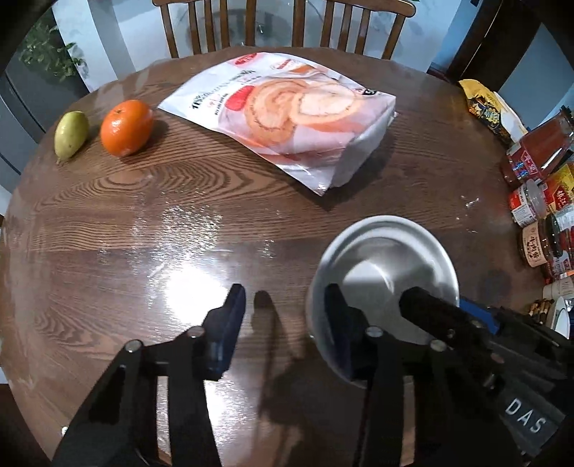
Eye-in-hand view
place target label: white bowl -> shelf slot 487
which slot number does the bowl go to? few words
shelf slot 487

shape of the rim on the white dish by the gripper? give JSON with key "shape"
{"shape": "round"}

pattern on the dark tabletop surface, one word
woodgrain

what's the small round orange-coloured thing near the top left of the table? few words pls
an orange

Which one is more distant from the lens: the surface at (414, 320) or the bread-roll bag located at (287, 119)?
The bread-roll bag located at (287, 119)

